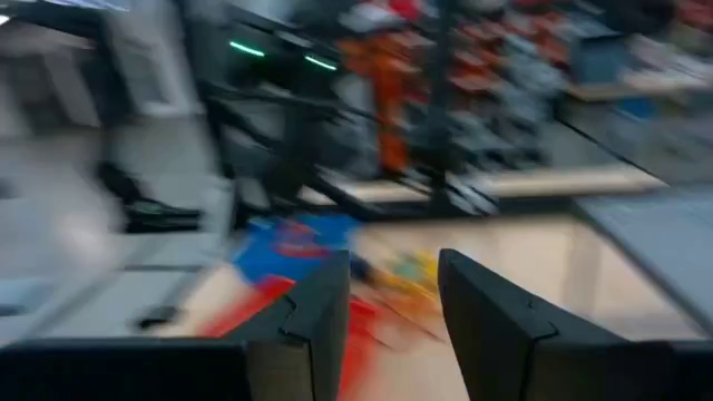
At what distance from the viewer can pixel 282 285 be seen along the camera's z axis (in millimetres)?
416

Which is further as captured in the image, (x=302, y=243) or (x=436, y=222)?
(x=436, y=222)

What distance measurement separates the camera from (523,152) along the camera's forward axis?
6.785ft

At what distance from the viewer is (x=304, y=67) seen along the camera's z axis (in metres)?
0.389

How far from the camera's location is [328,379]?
0.237 feet

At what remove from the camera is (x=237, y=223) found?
65.3cm

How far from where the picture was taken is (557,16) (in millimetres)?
1791

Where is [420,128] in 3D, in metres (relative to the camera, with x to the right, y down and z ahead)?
(0.097, -0.115, 0.562)

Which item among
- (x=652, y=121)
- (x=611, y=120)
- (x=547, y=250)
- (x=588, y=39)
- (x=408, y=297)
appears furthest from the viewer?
(x=652, y=121)

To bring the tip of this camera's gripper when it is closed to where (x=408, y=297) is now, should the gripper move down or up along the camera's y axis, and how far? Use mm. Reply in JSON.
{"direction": "down", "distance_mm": 97}

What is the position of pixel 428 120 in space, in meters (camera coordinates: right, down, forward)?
(0.108, -0.126, 0.556)

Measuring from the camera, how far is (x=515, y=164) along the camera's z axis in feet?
6.895

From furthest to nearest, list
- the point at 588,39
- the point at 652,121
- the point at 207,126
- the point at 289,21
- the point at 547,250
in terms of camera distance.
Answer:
the point at 652,121
the point at 588,39
the point at 207,126
the point at 547,250
the point at 289,21

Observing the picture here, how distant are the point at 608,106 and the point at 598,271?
2227mm

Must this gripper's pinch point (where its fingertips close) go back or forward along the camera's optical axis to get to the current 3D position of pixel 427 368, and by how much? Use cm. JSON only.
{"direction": "forward", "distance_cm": 23.9}

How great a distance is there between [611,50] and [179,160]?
4184mm

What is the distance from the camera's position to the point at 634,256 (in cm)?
25.6

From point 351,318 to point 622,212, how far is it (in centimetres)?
26.5

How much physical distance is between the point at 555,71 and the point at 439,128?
5.605 ft

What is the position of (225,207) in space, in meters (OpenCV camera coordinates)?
(-0.226, 0.009, 0.614)

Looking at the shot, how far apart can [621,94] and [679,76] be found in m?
0.323

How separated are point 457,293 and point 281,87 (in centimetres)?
35.7

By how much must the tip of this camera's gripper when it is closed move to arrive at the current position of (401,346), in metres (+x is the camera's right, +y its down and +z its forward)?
(0.035, 0.133, 0.268)

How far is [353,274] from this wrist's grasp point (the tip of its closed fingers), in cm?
40.6

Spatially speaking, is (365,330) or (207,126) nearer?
(365,330)

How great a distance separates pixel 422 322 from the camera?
403 millimetres

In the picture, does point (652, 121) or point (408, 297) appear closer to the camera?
point (408, 297)
